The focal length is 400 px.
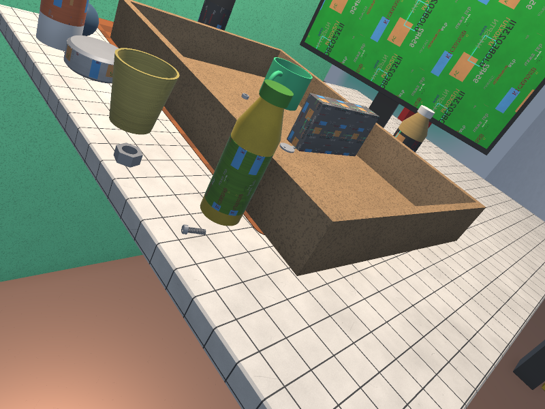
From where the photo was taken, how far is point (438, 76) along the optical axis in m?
0.881

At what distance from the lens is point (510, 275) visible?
67.3cm

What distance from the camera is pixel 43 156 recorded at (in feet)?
3.392

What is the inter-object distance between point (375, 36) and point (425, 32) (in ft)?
0.353

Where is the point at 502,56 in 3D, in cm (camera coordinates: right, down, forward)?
(47.2, -30.4, 82.2)

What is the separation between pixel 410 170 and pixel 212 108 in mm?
399

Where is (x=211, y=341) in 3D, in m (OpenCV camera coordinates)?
(-0.049, 0.109, 0.319)

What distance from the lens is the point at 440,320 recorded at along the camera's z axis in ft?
1.528

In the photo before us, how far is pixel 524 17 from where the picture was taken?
787 millimetres

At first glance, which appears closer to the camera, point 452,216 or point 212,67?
point 452,216

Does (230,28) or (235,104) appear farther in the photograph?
(230,28)

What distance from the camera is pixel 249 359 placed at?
30.6 cm

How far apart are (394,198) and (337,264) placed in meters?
0.307

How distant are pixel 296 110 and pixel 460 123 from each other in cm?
36.7

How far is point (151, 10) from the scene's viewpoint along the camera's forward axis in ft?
2.418

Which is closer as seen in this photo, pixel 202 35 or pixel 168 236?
pixel 168 236

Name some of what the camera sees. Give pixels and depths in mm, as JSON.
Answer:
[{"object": "box", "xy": [331, 126], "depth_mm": 688}, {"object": "can", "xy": [90, 58], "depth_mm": 548}, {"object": "bottle", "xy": [246, 155], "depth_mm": 384}, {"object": "bolt", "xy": [192, 230], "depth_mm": 389}]

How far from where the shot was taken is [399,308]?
44.9 cm
